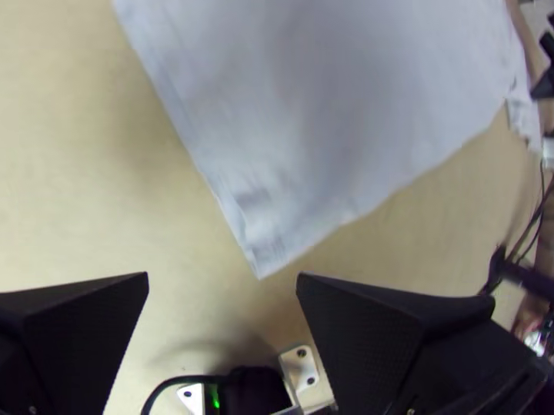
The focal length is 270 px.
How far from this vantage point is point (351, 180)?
0.180 meters

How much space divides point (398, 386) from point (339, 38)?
0.197 meters

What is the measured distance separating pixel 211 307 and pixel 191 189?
82mm

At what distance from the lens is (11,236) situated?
4.55 inches

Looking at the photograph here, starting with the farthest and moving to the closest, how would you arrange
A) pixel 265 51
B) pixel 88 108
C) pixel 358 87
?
pixel 358 87 > pixel 265 51 > pixel 88 108

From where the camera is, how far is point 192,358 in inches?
6.75

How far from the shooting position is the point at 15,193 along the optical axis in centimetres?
11.3

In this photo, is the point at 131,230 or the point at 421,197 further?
the point at 421,197

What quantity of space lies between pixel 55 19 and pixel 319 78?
7.50 inches

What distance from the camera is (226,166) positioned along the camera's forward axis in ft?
0.505

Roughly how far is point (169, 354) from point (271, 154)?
0.162 m

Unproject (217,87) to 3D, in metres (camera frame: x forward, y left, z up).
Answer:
(0.143, 0.033, 0.071)

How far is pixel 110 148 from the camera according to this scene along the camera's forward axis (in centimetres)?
13.1

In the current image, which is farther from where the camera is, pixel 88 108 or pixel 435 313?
pixel 88 108

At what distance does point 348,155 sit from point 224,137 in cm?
8.4

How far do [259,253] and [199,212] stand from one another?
47 mm

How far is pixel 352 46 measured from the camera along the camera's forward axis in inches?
6.44

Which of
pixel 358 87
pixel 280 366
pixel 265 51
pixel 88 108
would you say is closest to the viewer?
pixel 88 108

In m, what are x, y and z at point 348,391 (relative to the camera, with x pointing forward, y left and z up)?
(0.069, -0.027, -0.059)

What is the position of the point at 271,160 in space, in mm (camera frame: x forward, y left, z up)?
(161, 3, 29)

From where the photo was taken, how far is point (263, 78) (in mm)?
150

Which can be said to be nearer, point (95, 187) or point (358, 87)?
point (95, 187)

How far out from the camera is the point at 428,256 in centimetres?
21.9
